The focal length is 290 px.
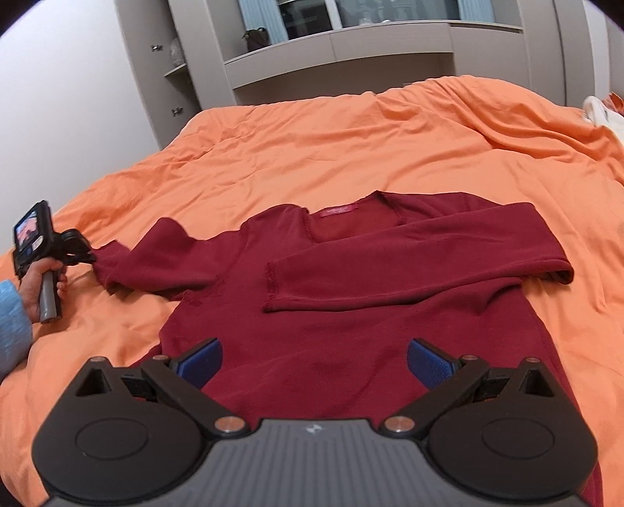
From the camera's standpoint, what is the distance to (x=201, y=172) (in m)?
0.843

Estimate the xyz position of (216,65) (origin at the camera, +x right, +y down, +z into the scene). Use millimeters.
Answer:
(-648, -1347, 1469)

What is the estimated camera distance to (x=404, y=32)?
113.7 centimetres

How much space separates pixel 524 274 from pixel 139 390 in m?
0.314

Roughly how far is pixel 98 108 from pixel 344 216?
181.7 cm

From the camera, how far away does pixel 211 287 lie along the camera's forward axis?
366 mm

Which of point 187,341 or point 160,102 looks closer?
point 187,341

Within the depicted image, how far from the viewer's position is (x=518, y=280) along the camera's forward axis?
0.756 feet

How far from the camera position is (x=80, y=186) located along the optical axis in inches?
46.94

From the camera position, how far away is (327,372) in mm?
206

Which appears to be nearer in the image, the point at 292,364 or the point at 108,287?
the point at 292,364

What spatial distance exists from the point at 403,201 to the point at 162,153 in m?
0.931

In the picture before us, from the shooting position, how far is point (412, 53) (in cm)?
121.6

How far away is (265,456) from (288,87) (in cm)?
209.7

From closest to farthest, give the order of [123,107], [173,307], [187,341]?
1. [187,341]
2. [173,307]
3. [123,107]

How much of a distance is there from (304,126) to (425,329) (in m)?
0.822

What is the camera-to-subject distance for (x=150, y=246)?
40.2 centimetres

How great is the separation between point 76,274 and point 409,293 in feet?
1.996

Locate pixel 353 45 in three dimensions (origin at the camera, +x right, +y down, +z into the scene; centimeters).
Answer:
(21.3, -127.1, 126.0)

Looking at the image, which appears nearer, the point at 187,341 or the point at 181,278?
the point at 187,341

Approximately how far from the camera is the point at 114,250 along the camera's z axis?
51.5 cm

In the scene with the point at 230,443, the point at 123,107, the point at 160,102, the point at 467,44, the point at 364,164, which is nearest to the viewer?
the point at 230,443

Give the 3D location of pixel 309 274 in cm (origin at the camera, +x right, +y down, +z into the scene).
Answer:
(-0.7, 0.3, 32.7)
